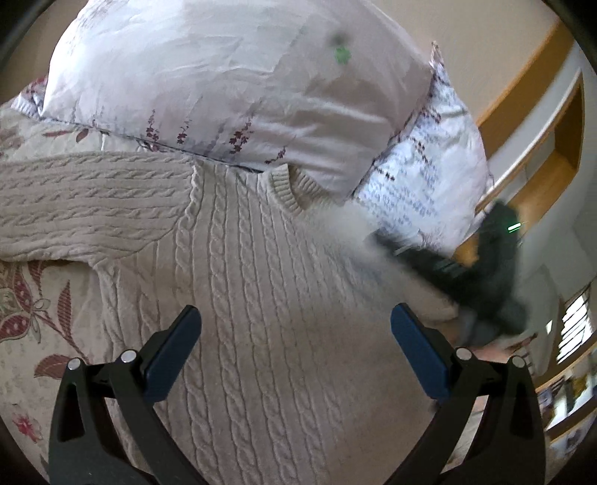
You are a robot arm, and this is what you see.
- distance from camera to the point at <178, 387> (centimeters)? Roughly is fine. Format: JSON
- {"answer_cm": 10}
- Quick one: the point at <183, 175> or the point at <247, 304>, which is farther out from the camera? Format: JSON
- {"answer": "point at <183, 175>"}
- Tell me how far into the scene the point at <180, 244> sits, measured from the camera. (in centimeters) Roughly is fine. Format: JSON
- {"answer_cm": 16}
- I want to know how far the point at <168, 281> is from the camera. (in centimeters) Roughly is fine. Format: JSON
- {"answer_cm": 14}
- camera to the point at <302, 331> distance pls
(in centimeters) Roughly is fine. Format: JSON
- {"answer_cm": 19}
